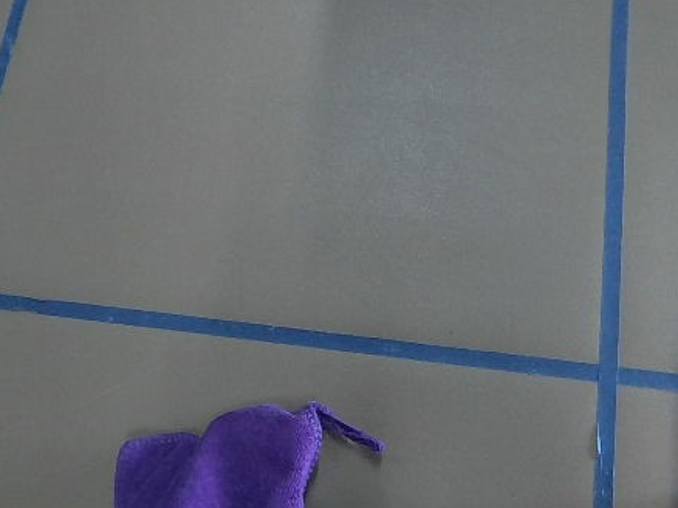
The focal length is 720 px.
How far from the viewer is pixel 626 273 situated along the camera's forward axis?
1.368ft

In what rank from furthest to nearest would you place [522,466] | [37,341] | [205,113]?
[205,113], [37,341], [522,466]

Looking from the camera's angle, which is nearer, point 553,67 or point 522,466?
point 522,466

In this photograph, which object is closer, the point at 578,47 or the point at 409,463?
the point at 409,463

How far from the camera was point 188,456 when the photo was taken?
1.244ft

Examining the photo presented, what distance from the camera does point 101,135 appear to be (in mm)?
453

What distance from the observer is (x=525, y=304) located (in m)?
0.413

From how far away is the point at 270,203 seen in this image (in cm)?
43.6

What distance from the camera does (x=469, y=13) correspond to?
0.470 meters

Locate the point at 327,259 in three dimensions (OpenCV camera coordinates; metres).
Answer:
(-0.007, 0.003, 0.424)

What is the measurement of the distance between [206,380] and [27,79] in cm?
23.5

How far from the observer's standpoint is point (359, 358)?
40.7cm

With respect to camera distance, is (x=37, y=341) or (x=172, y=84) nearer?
(x=37, y=341)

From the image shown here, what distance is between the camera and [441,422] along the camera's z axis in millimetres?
395

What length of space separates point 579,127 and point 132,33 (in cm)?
29.3

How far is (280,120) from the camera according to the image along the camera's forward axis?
0.452 metres

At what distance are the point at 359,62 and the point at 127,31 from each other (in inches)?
6.14

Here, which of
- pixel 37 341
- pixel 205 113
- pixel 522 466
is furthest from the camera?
pixel 205 113

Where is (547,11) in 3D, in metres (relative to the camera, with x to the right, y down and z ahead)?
(0.132, -0.154, 0.469)

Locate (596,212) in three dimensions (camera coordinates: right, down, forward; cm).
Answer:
(15.1, -2.4, 42.8)

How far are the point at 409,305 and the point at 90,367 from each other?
0.189 m

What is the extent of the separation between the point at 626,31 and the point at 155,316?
1.117 ft

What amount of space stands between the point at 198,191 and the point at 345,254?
100mm
